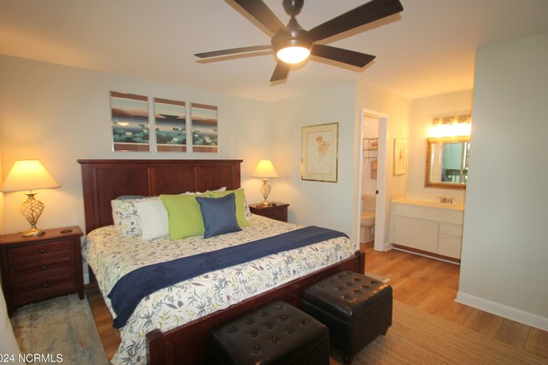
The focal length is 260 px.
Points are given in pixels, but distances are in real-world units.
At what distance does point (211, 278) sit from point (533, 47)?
10.5 ft

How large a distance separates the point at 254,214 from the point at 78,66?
268cm

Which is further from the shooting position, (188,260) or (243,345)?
(188,260)

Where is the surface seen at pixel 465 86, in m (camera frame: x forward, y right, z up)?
(3.68, 2.63, 1.32)

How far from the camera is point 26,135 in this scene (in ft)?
8.61

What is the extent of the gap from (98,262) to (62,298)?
975 mm

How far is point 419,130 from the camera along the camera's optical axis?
14.3 ft

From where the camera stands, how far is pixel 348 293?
78.1 inches

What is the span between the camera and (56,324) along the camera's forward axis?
88.8 inches

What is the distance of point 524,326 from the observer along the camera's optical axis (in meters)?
2.33

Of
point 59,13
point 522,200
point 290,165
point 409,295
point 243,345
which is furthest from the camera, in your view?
point 290,165

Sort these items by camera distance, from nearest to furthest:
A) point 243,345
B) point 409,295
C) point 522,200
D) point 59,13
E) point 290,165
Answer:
point 243,345 → point 59,13 → point 522,200 → point 409,295 → point 290,165

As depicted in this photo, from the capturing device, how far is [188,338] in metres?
1.55

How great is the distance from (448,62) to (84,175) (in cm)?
410

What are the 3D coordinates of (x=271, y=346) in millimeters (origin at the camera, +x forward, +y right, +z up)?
(1427, -16, -893)

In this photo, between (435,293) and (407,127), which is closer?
(435,293)

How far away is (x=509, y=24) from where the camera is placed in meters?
2.08

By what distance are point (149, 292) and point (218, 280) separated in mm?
406

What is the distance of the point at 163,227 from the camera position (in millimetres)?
2555

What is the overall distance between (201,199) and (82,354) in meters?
1.50

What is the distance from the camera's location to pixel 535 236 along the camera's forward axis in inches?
90.9

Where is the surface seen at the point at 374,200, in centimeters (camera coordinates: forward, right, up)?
(494, 188, -33)

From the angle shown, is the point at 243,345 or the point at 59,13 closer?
the point at 243,345
